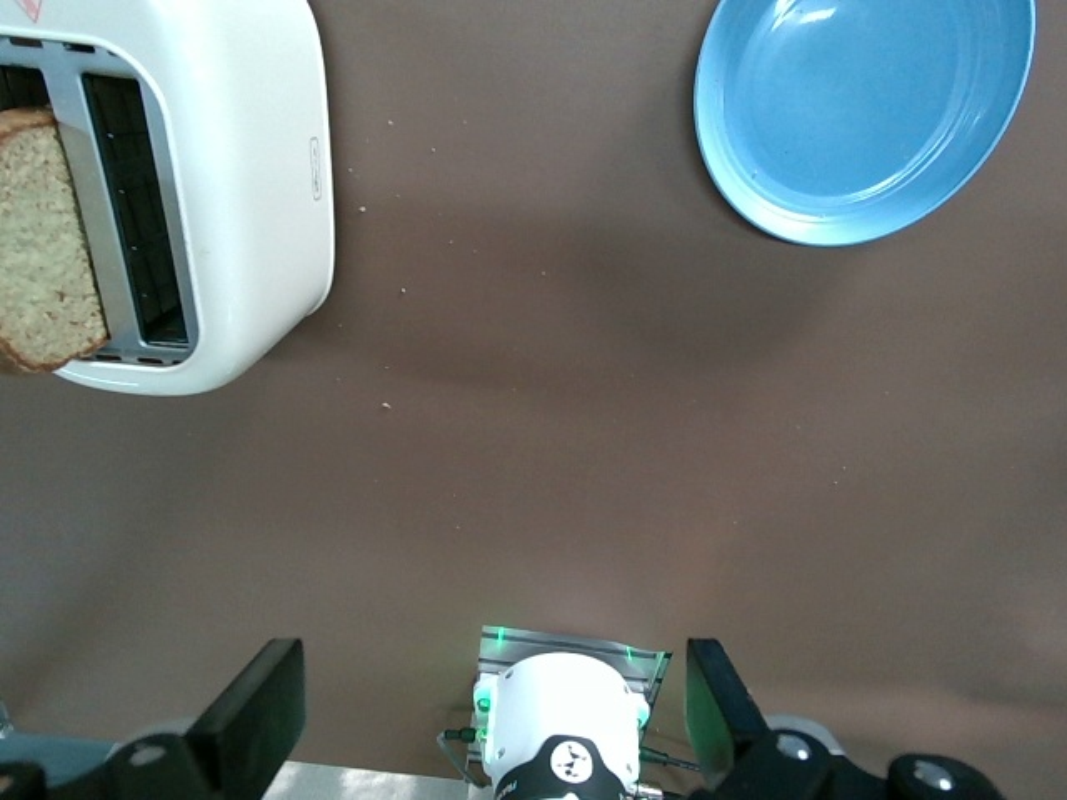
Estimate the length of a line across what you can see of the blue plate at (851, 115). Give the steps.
Real size: about 19.3 cm
Edge pixels: (696, 122), (1007, 122)
Size in pixels = 1007 - 696 = 311 px
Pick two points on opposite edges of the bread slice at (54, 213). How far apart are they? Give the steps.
Real size: about 11.5 cm
Edge pixels: (54, 117), (54, 369)
Size in pixels = 369 - 117 = 252 px
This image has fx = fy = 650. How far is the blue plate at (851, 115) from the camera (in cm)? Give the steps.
Distance = focal length * real size / size in pixels = 650 * 19.3 / 311 = 40.3 cm
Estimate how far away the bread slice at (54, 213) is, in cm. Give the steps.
Distance = focal length * real size / size in pixels = 650 * 11.5 / 252 = 29.7 cm
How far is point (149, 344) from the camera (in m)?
0.341
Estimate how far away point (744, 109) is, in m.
0.415
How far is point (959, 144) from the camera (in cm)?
41.2
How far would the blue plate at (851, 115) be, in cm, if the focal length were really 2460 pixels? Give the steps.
Distance = focal length * real size / size in pixels = 2460 * 19.3 / 311 = 152.7 cm
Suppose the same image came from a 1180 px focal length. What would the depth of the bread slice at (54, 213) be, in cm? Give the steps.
Distance = focal length * real size / size in pixels = 1180 * 11.5 / 252 = 53.8 cm
